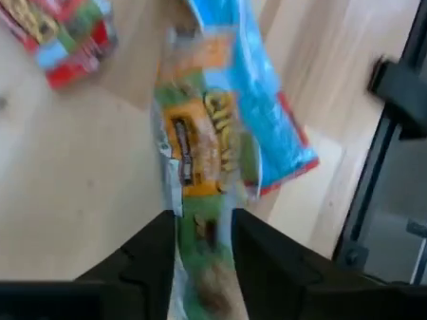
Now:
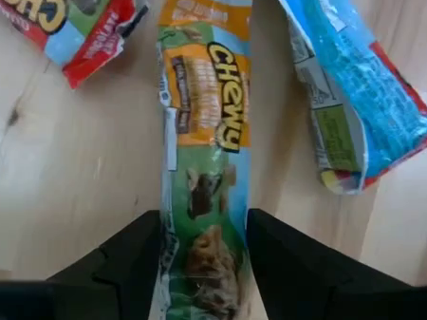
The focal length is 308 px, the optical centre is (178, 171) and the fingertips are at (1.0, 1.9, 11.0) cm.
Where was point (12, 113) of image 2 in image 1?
out of view
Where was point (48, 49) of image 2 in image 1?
[39, 58]
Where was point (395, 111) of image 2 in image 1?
[285, 142]
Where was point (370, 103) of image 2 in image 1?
[268, 134]
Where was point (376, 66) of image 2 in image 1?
[277, 108]
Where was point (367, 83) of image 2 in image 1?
[269, 119]
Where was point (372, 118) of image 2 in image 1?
[268, 145]
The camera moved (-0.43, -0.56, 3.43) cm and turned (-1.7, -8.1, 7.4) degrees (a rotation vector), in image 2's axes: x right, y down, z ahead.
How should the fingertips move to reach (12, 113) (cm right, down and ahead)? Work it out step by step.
Match in image 1: out of view, so can't triangulate
Estimated depth ≈ 10.0 cm
Right of the camera = (x - centre x) * depth / focal length = (12 - 178) * 10.0 / 308 = -5.4 cm
Down from the camera = (y - centre y) * depth / focal length = (113 - 171) * 10.0 / 308 = -1.9 cm
From the fingertips = (right, down, depth) - fingertips = (-5.4, -1.9, 10.0) - (1.0, 1.9, 11.0) = (-6.4, -3.8, -1.0) cm
Between the fingers? no
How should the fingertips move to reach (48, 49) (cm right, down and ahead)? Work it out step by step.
Match in image 1: (39, 58)
Lens distortion: small
Corrected for the turn = (39, 58) rotated by (1.7, 8.1, -7.4) degrees = (74, 69)
Parallax in x = 74 - 48 = 26 px
Pixels from centre = 74 - 178 = -104 px
Depth = (focal length * move right - pixels from centre * move ahead) / parallax = (308 * (-0.43) - (-104) * 3.43) / 26 = (-132.44 - (-356.72)) / 26 = 224.28 / 26 = 8.6 cm
Right of the camera = (x - centre x) * depth / focal length = (48 - 178) * 8.6 / 308 = -3.6 cm
Down from the camera = (y - centre y) * depth / focal length = (49 - 171) * 8.6 / 308 = -3.4 cm
From the fingertips = (right, down, depth) - fingertips = (-3.6, -3.4, 8.6) - (1.0, 1.9, 11.0) = (-4.6, -5.3, -2.4) cm
Between the fingers? no
